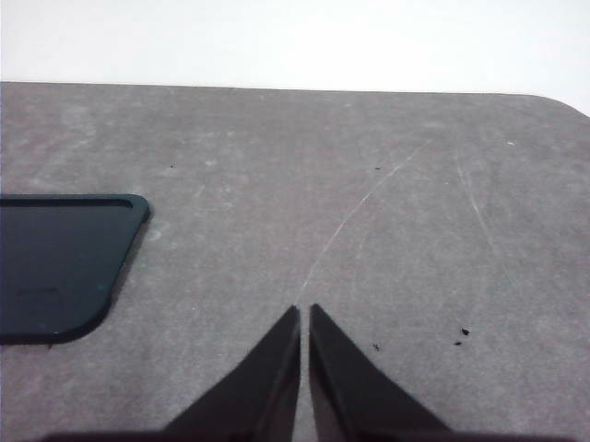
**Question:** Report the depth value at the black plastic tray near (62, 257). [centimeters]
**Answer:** 30.7 centimetres

